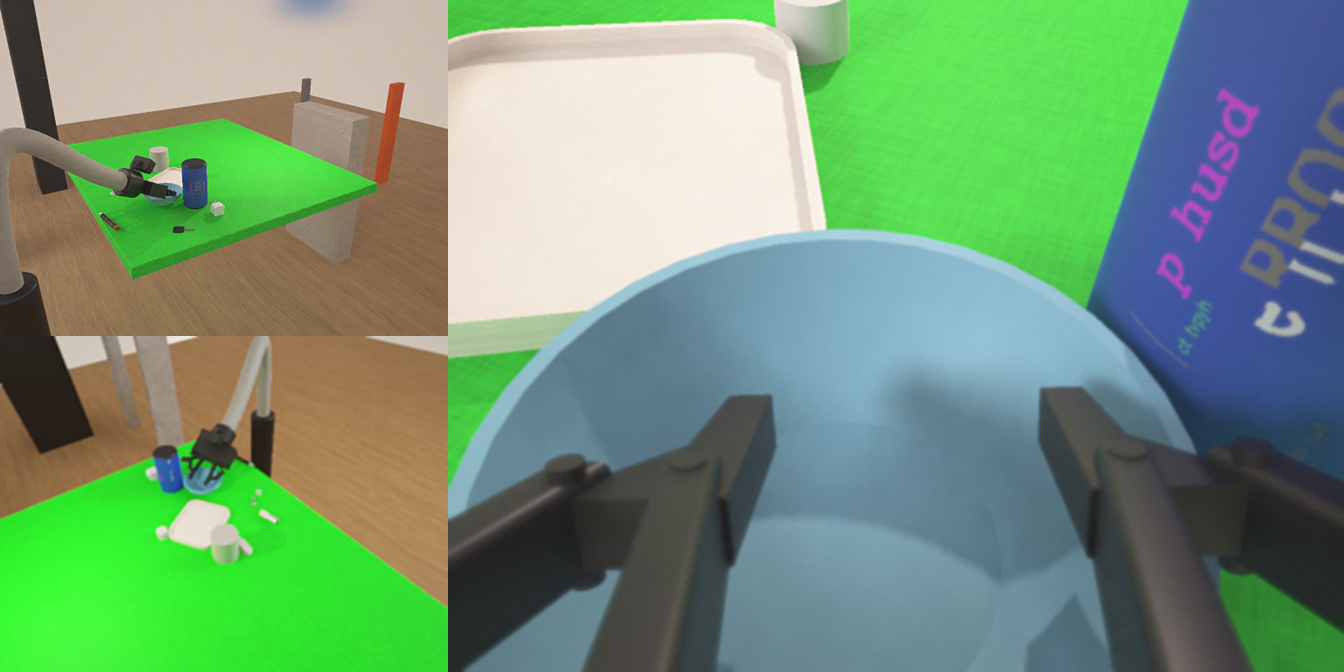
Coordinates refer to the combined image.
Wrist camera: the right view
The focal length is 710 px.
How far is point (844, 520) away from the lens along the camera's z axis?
12.7 cm

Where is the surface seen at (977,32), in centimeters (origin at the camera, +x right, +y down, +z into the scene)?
(3.1, -11.5, 26.9)

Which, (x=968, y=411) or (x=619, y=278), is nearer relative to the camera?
(x=968, y=411)

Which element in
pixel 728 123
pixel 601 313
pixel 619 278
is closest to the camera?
pixel 601 313

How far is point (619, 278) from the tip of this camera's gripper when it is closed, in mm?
90

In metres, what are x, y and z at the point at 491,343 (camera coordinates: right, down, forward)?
(-0.087, 0.002, 0.153)

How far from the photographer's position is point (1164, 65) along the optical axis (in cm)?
25.6

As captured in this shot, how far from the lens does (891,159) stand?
0.211m

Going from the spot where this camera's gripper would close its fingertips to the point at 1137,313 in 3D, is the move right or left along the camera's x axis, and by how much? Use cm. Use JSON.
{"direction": "right", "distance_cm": 4.0}

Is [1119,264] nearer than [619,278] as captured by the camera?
Yes

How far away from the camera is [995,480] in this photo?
13.1cm

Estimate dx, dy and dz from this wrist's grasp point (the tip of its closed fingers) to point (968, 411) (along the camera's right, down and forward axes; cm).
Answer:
(1.2, 0.1, 2.3)

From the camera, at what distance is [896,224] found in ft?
0.623

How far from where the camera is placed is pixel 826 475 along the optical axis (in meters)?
0.133

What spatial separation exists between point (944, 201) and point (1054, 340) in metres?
0.082

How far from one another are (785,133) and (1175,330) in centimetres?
13.9

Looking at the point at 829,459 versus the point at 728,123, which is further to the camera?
the point at 728,123

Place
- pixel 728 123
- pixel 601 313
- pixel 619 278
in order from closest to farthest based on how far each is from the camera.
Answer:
pixel 601 313, pixel 619 278, pixel 728 123

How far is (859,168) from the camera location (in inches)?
8.15

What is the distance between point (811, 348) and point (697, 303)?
0.024 meters

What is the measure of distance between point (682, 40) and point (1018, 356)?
0.602 ft

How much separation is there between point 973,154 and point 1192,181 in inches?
4.68

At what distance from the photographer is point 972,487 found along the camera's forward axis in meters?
0.132

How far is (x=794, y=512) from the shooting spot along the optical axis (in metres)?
0.128

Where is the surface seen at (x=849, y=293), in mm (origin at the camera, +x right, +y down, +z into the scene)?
(-9, -8, 140)

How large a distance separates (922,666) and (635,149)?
0.530 feet
